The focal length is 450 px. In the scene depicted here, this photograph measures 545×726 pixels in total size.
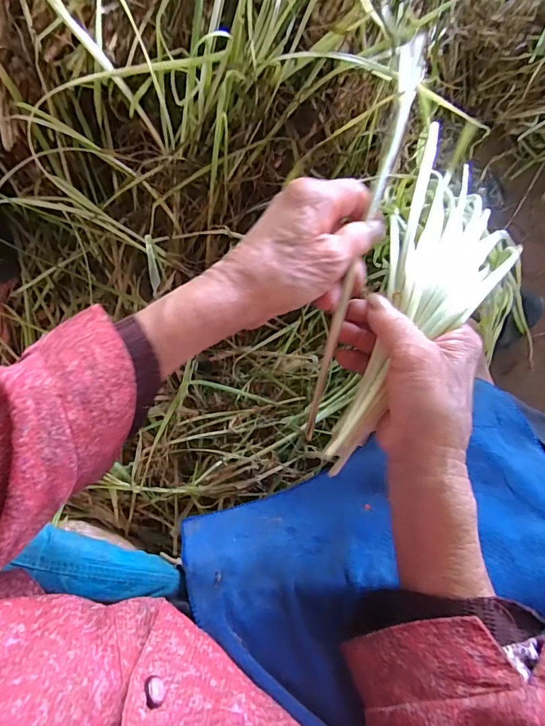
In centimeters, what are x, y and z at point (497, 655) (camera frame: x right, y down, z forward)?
(11.2, 14.6, 22.3)

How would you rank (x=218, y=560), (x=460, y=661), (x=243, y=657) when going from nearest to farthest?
(x=460, y=661) < (x=243, y=657) < (x=218, y=560)

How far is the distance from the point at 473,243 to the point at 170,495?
40.7 cm

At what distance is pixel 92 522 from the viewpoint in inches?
20.38

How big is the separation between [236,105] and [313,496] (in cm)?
39.0

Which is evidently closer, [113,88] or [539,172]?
[113,88]

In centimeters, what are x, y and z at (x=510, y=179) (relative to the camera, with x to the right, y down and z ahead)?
(35.1, -27.0, 66.0)

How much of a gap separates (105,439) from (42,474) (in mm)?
33

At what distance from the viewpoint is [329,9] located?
43.1cm

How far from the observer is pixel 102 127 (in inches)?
17.51

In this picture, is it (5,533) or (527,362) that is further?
(527,362)

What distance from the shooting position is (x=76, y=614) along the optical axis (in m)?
0.22

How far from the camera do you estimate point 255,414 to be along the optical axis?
537 millimetres

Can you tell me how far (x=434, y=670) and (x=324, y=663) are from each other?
8.1 centimetres

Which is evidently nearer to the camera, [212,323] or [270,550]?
[212,323]

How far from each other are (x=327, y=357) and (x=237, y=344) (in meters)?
0.28

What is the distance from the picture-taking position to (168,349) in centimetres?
23.3

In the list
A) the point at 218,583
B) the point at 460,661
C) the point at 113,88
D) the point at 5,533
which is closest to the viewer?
the point at 5,533

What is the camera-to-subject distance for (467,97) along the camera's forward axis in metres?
0.63

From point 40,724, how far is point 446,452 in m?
0.21

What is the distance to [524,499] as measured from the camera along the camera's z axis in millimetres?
332

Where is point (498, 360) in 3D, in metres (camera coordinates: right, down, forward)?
(0.318, -0.003, 0.630)

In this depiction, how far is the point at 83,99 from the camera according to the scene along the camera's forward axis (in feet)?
1.40
